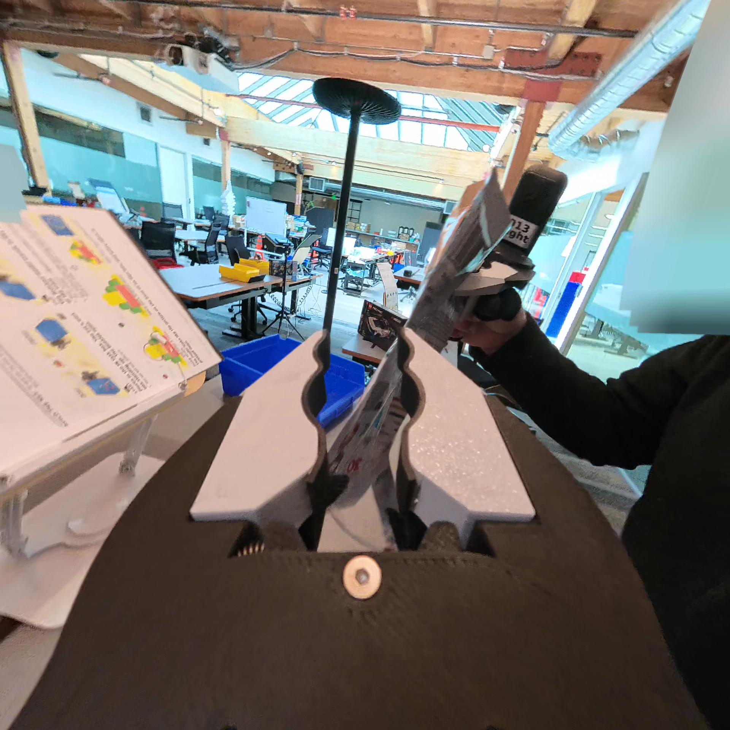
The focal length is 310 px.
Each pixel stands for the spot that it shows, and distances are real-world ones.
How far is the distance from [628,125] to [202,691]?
5.743 metres

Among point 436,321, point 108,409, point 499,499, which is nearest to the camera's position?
point 499,499

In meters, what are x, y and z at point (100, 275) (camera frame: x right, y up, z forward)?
(-0.359, 0.121, 0.415)

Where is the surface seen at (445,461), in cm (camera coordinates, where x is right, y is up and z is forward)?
(1.9, -2.3, 7.3)

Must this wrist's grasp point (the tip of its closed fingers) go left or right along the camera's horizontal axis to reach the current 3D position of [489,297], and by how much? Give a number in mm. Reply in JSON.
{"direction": "right", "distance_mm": 124}

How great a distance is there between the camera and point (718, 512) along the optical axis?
9.98 inches

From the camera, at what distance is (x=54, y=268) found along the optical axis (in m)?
0.372

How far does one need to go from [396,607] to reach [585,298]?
4.667 meters

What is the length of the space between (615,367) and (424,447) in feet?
13.719

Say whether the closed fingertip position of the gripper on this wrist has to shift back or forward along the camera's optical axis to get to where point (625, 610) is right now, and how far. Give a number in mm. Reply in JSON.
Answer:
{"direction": "back", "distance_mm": 103}

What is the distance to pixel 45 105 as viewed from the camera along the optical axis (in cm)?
494.3

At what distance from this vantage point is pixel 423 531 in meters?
0.378

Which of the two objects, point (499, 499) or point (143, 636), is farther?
point (499, 499)

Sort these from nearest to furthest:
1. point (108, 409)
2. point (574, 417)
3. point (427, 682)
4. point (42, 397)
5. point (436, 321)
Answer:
point (427, 682), point (436, 321), point (42, 397), point (108, 409), point (574, 417)

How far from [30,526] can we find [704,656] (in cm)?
69.5

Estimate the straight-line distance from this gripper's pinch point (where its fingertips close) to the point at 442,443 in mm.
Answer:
84

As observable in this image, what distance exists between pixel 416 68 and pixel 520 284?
4427 millimetres

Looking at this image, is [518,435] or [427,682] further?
[518,435]

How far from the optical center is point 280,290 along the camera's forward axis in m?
3.341

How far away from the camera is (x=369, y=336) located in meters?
2.216

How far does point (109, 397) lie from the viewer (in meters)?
0.352

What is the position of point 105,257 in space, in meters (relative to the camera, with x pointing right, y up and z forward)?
(-0.367, 0.152, 0.433)

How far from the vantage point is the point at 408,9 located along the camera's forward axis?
10.138ft

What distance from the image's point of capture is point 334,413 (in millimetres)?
667

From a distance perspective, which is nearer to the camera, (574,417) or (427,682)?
(427,682)

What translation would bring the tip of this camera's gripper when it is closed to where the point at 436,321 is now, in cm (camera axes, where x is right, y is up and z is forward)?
(5.3, 1.7, 7.7)

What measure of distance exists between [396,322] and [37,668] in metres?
1.856
